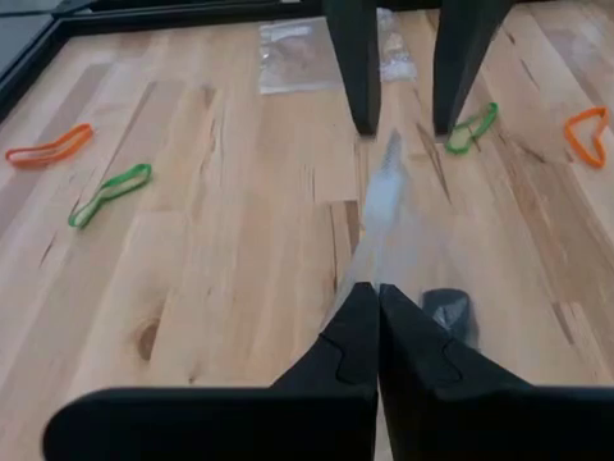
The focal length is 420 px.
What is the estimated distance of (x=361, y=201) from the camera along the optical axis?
0.321m

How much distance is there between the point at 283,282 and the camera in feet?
0.926

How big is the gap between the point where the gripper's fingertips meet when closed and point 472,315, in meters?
0.166

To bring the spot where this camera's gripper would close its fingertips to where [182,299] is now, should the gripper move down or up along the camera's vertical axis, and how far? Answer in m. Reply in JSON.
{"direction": "down", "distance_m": 0.026}

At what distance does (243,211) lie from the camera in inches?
12.93

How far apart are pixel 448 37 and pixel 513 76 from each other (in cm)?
36.7

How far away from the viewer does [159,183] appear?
0.361 m

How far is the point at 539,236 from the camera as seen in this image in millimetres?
278

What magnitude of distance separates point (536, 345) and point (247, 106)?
32.9 centimetres

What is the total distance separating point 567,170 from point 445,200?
0.104 meters

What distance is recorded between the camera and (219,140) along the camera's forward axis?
0.390m

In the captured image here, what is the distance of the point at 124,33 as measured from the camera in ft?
1.831

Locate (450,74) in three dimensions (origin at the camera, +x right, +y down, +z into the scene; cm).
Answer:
(3.6, -3.8, 10.0)

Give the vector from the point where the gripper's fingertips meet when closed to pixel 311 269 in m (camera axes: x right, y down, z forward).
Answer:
(-0.015, 0.007, 0.177)

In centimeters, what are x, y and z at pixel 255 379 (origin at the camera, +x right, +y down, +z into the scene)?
(-3.0, 8.6, 24.1)

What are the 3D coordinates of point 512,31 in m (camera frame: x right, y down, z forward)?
(0.237, -0.229, 0.460)

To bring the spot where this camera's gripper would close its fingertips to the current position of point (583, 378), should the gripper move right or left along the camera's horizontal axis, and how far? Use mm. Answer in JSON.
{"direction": "right", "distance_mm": 135}

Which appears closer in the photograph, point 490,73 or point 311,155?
point 311,155

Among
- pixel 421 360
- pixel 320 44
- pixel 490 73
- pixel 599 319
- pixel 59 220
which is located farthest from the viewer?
pixel 320 44

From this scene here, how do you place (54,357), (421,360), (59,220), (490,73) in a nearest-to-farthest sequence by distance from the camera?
1. (421,360)
2. (54,357)
3. (59,220)
4. (490,73)

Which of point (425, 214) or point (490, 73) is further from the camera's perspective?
point (490, 73)

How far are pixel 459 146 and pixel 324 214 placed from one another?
0.134 m

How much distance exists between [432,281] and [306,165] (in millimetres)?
149

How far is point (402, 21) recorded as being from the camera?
0.499 metres

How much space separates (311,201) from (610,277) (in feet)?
0.700

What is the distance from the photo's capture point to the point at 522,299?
0.251 m

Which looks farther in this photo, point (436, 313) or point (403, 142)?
point (403, 142)
